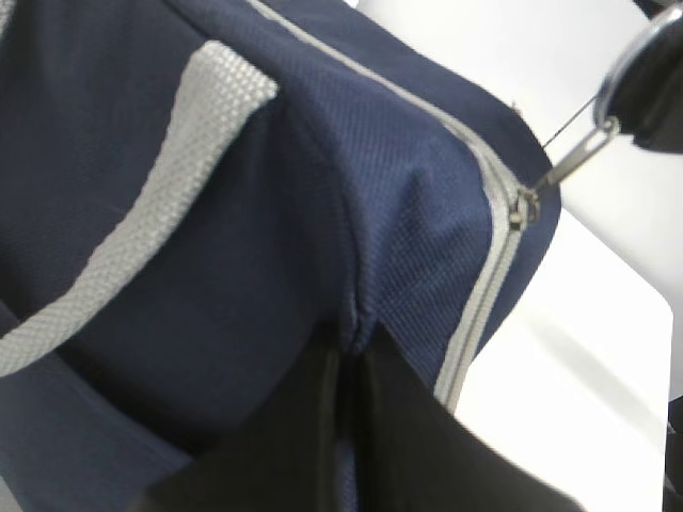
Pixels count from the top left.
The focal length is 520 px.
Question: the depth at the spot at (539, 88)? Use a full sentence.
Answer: The distance between the camera and the spot at (539, 88) comes out to 679mm.

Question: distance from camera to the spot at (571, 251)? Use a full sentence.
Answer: Seen from the camera, the spot at (571, 251) lies at a depth of 657mm.

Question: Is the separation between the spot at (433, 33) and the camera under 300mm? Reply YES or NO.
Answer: NO

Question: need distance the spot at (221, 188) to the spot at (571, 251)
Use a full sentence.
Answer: distance from the spot at (221, 188) to the spot at (571, 251) is roughly 625mm

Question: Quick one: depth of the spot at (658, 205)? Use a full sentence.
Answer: Along the camera's viewing axis, the spot at (658, 205) is 679mm out.

